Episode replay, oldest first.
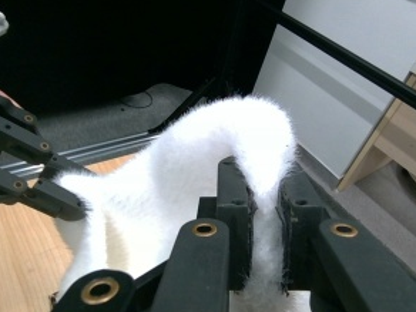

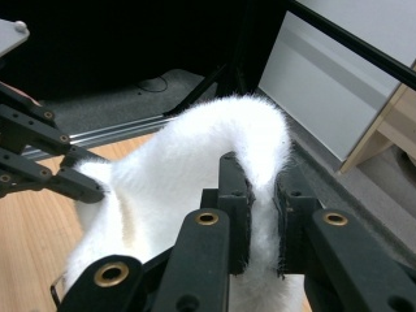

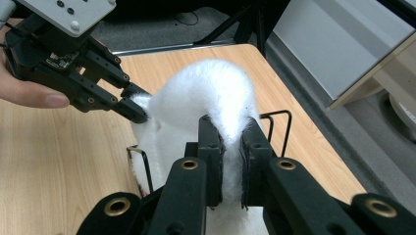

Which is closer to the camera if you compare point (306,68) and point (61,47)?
Point (61,47), I think.
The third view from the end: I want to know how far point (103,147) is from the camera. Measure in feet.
Its depth is about 4.7 ft.
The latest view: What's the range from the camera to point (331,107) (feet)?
Looks like 4.6 ft.
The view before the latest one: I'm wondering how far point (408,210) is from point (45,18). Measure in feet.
Around 6.2 ft.
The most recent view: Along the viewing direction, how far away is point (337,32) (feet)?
Somewhere near 4.0 ft.
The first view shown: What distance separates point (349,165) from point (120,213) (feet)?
~4.7 ft
